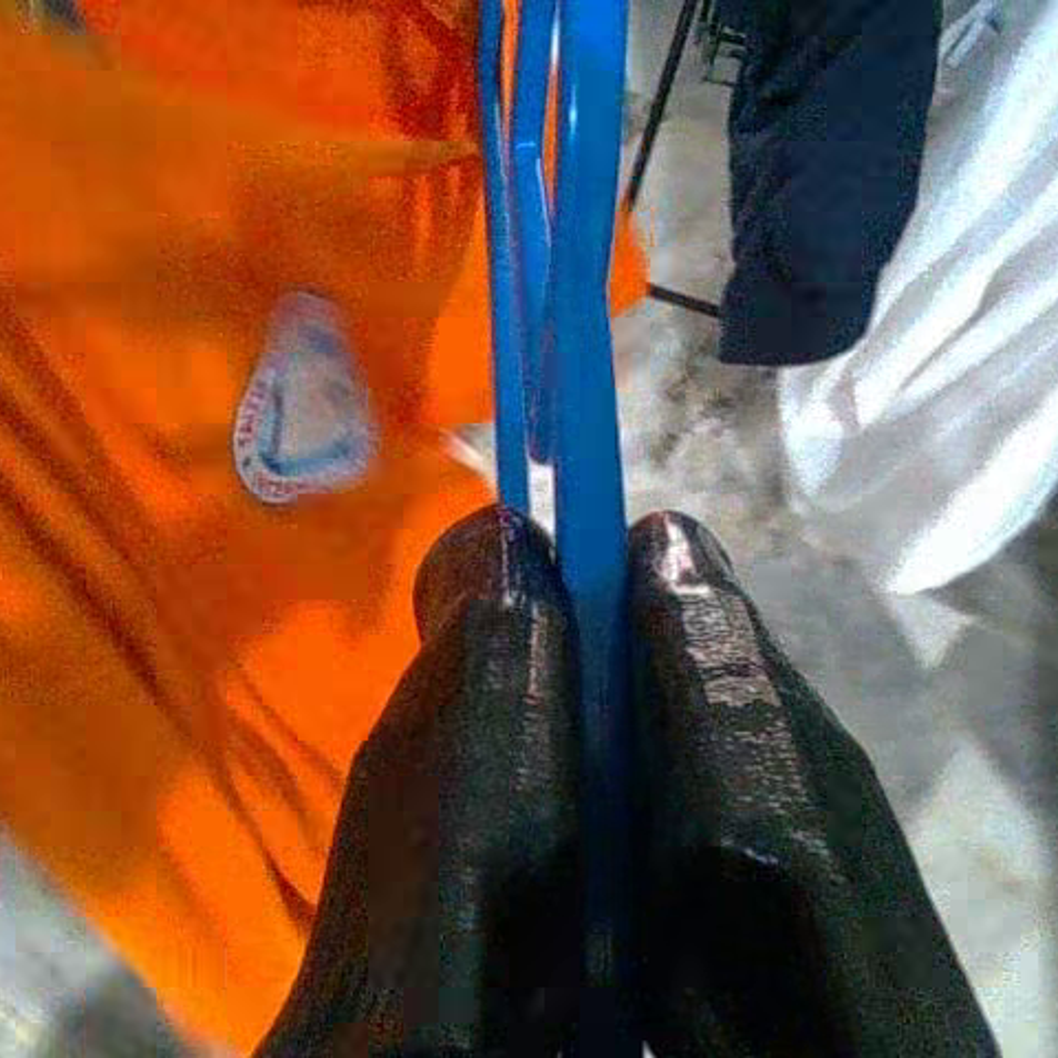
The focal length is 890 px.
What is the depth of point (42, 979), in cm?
69.4
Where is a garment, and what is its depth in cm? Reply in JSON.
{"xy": [829, 104], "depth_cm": 54.6}
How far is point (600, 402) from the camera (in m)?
0.087
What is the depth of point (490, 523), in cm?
8.6
